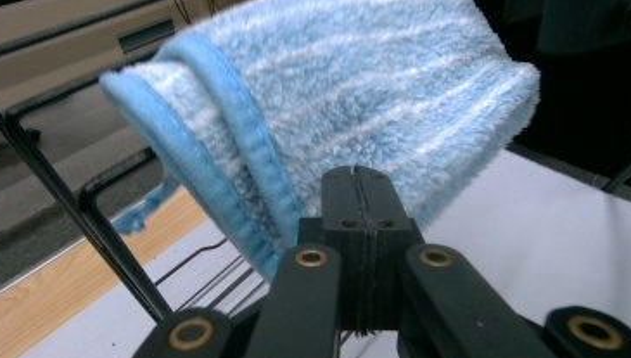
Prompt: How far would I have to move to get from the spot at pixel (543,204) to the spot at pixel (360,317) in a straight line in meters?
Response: 0.433 metres.

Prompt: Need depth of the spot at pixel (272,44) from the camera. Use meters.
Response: 0.112 metres.

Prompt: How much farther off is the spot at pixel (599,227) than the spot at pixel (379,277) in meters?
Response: 0.332 metres.

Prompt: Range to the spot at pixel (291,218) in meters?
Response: 0.097 metres.

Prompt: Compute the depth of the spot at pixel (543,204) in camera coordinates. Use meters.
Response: 0.430 metres.

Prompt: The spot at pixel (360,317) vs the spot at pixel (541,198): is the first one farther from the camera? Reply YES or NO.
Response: NO.

